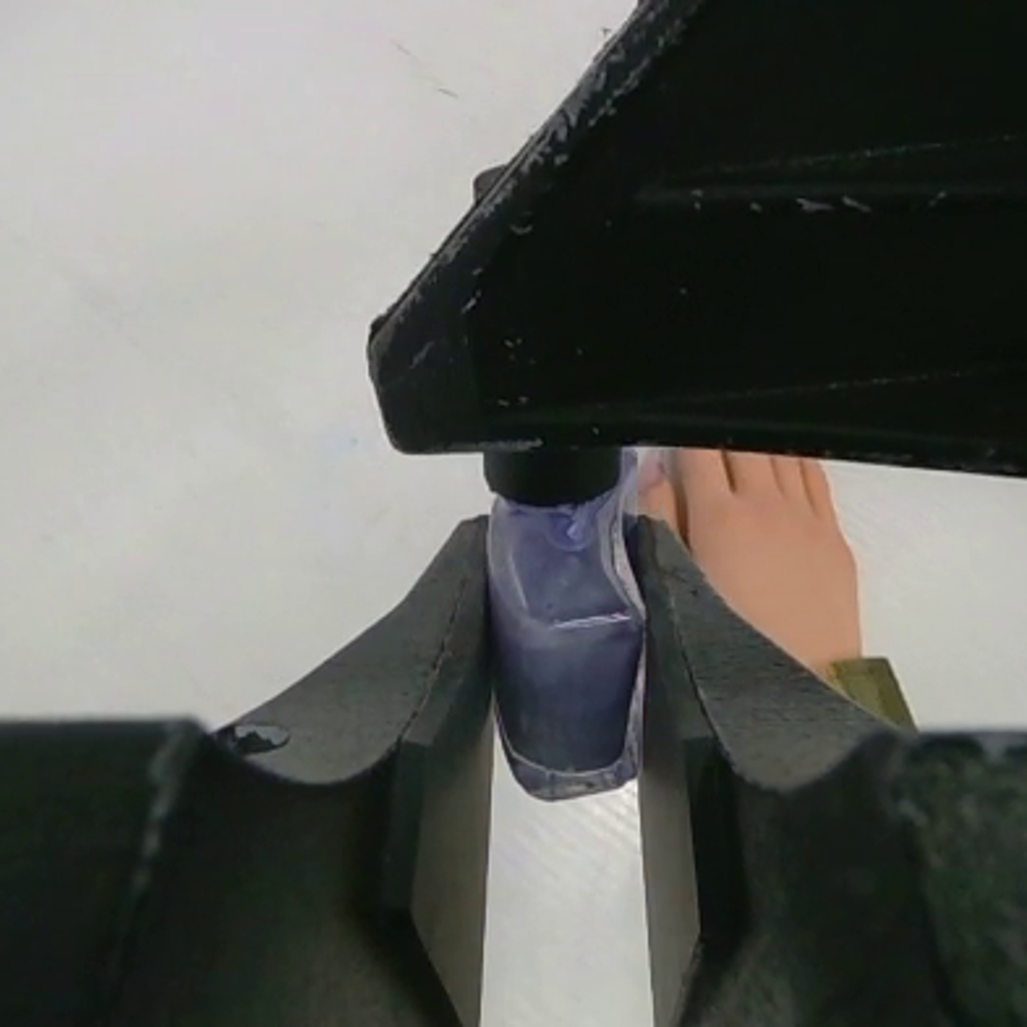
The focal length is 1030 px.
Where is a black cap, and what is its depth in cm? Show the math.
Position in the image: (550, 474)
Endpoints: (487, 476), (618, 476)
Apparent span = 618 - 487 = 131 px
Real span ≈ 1.4 cm
Depth = focal length × real span / apparent span = 1030 × 1.4 / 131 = 11.0 cm
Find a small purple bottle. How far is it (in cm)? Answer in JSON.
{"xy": [565, 610], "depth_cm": 10.8}
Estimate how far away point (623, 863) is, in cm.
36.2
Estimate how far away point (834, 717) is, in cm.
7.9
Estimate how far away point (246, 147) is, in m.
0.52
